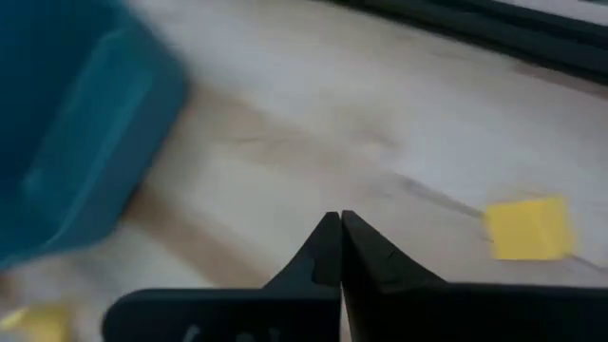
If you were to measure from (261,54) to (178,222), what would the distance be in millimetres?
150

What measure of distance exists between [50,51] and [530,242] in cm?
39.3

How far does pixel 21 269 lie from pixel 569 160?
0.440 metres

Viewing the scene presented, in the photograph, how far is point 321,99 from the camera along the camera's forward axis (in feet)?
0.743

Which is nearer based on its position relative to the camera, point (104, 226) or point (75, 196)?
point (104, 226)

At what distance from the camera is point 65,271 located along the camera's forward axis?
0.874 feet

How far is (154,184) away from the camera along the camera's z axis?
0.255m

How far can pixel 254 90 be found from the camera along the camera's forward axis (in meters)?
0.243

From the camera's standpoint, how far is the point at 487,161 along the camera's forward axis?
189 mm

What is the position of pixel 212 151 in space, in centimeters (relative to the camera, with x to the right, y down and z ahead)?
(-7.5, -1.8, 24.5)

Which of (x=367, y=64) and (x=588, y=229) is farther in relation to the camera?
(x=367, y=64)

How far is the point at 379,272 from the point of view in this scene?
0.063 meters

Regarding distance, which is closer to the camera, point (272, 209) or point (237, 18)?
point (272, 209)

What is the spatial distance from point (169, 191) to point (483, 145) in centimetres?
23.2

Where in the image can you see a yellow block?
[529, 228]

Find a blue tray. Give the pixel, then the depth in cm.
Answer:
[77, 142], 28.3 cm

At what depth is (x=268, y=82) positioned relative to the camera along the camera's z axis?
241 millimetres

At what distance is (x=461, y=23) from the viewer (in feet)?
0.645

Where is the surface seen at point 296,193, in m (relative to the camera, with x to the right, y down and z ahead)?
(-0.007, 0.014, 0.220)
